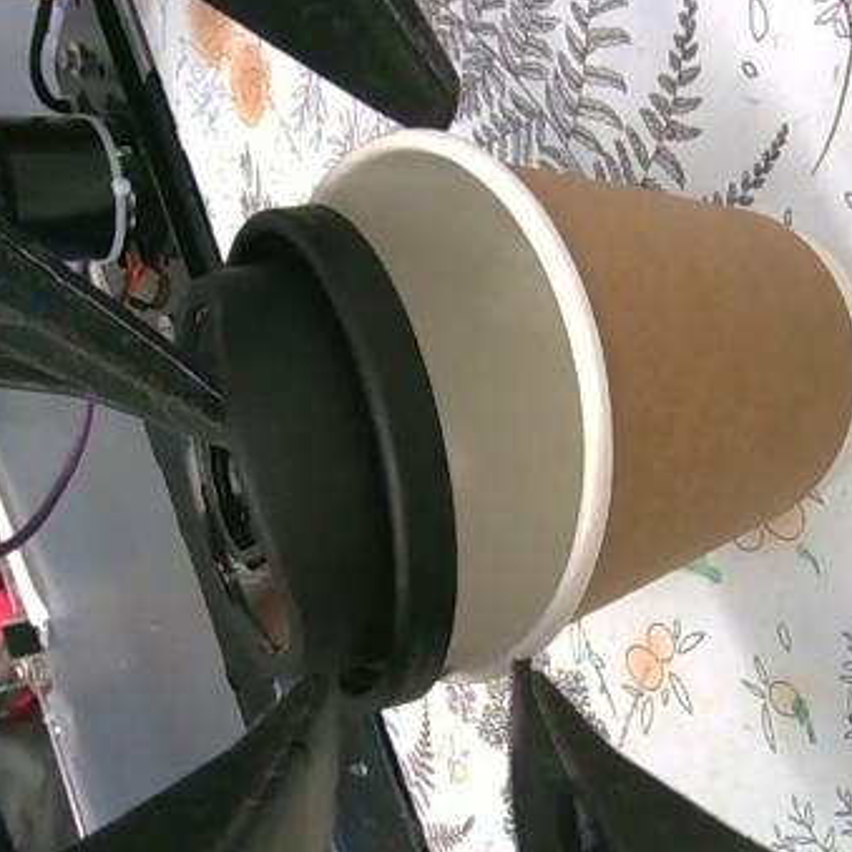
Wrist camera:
[request] Determine whether the cup near (652, 370) is within 4.1 in of the end-effector fingertips.
[reply] yes
